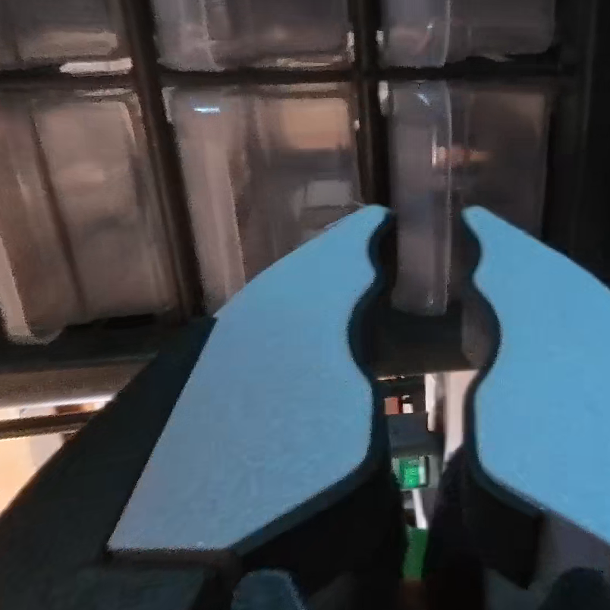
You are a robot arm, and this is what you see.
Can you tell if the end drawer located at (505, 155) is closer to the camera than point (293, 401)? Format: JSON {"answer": false}
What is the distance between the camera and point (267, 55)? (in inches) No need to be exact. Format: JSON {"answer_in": 5}
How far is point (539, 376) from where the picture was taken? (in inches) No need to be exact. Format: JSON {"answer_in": 3}
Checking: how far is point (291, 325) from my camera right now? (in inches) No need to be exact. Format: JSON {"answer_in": 4}
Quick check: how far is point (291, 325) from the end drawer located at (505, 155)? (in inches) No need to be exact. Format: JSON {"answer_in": 3}
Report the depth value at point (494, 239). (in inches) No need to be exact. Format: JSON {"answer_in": 4}
